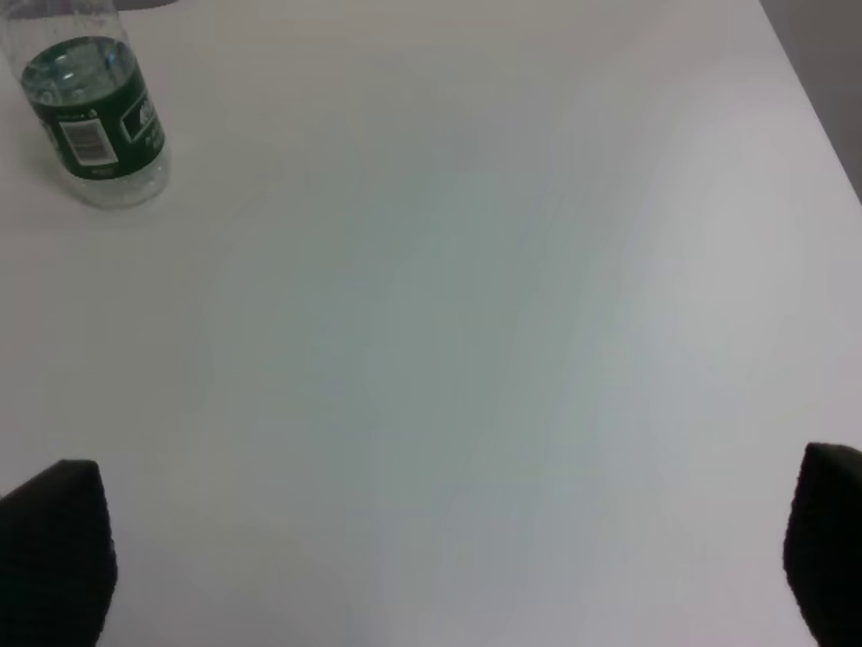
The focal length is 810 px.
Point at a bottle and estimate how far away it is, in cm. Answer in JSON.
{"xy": [68, 50], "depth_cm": 38.4}
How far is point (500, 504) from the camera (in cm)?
33.7
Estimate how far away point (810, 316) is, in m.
0.39
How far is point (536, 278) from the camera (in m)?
0.41
